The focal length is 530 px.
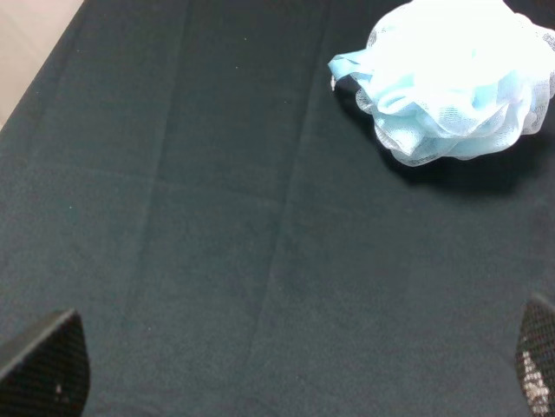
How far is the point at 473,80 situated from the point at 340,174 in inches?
4.72

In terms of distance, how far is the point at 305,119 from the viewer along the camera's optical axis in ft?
1.474

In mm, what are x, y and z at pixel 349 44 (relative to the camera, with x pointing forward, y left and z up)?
(500, -69, 152)

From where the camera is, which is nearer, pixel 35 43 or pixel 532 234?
pixel 532 234

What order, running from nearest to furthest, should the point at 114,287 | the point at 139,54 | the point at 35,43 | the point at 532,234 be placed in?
the point at 114,287
the point at 532,234
the point at 139,54
the point at 35,43

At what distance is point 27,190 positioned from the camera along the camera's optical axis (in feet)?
1.281

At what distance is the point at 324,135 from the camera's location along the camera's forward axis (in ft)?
1.453

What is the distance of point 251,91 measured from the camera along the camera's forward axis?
0.459 meters

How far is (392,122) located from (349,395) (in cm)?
19.8

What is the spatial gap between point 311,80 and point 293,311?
0.216 m

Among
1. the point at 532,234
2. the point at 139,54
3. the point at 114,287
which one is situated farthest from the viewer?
the point at 139,54

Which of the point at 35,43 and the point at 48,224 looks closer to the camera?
the point at 48,224

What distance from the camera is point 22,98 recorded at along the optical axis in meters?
0.433

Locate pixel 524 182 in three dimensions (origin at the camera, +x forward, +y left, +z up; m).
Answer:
(0.438, -0.204, 0.020)

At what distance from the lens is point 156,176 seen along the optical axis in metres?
0.406

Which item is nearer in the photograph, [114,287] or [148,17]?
[114,287]

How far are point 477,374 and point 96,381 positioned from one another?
245mm

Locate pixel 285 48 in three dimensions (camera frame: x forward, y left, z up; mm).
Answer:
(490, -9, 146)

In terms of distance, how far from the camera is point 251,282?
37.0 cm

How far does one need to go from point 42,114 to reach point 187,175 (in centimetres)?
12.9

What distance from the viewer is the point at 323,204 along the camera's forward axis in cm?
40.9

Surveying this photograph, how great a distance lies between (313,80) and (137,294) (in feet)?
0.797

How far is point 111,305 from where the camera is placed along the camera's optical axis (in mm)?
353
